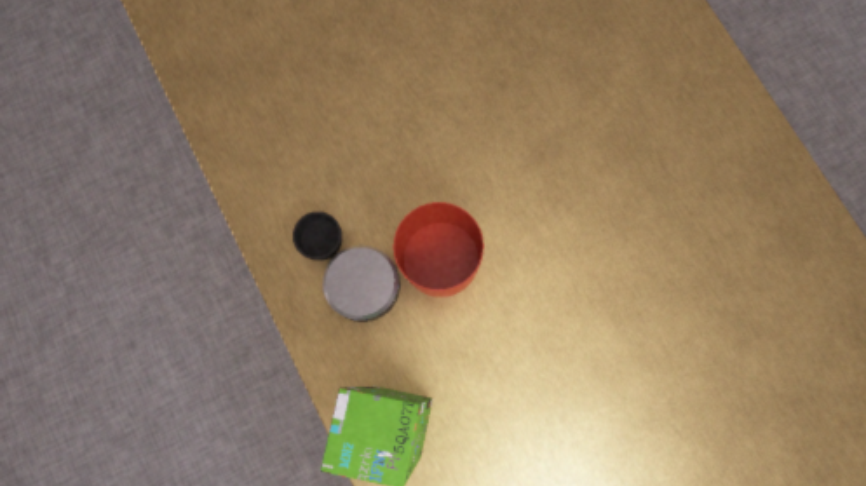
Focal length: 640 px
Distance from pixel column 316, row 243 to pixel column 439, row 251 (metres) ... 0.146 meters
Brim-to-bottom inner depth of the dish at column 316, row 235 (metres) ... 0.019 meters
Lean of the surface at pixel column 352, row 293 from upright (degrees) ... 90 deg
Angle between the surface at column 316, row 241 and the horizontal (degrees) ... 0 deg
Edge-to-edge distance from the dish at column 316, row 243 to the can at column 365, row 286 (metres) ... 0.006 meters
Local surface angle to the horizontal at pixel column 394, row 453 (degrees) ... 0 deg
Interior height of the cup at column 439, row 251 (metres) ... 0.073 meters
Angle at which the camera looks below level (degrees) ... 77 deg
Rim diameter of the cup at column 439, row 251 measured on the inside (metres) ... 0.093 meters
